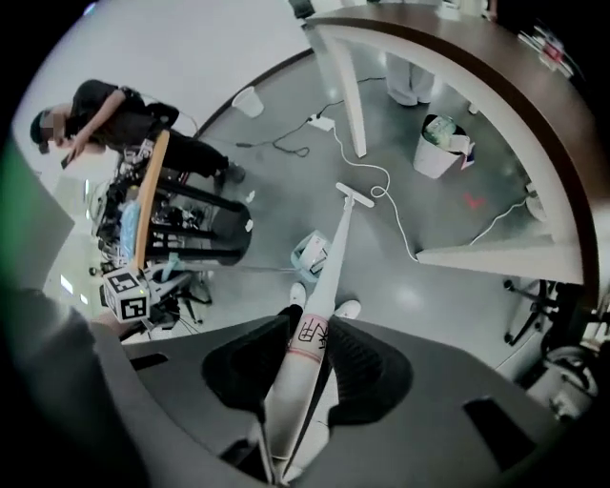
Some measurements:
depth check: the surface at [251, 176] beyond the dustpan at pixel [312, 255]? yes
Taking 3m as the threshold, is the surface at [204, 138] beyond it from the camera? no
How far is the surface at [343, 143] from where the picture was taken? 0.874m
